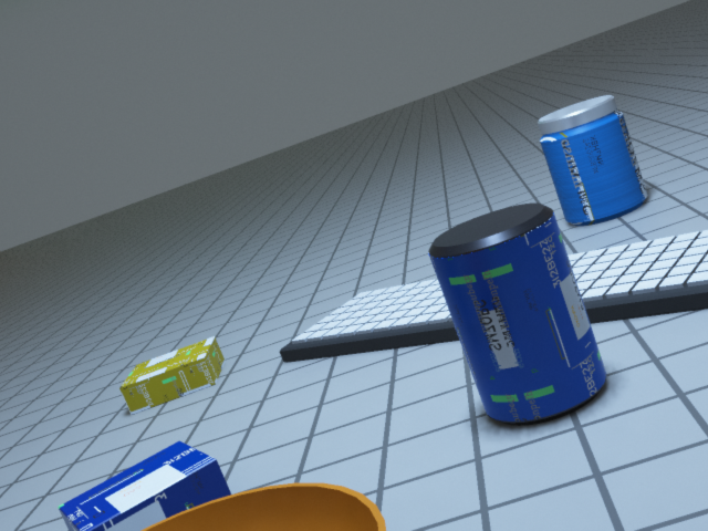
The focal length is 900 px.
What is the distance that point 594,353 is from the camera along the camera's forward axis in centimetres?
50.3

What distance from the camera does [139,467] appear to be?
59.3 centimetres

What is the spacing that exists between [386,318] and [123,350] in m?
0.496

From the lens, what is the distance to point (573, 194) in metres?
0.878

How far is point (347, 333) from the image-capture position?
766 millimetres

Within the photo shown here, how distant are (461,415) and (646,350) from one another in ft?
0.390

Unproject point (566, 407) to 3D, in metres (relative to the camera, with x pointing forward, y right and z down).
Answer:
(0.491, 0.117, 0.078)

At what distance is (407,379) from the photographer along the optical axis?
64.8cm

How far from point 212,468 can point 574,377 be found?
0.225m

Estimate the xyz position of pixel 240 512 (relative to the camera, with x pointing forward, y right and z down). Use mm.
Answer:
(425, -53, 115)

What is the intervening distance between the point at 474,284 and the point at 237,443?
10.02 inches

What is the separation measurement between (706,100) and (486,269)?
3.424 ft

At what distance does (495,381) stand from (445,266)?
7.0 cm

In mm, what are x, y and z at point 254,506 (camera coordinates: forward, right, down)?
(423, -46, 112)

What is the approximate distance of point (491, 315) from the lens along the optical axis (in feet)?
1.590

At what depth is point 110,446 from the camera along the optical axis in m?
0.763

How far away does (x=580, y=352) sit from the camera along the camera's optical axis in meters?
0.492

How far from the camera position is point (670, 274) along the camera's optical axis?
603 millimetres
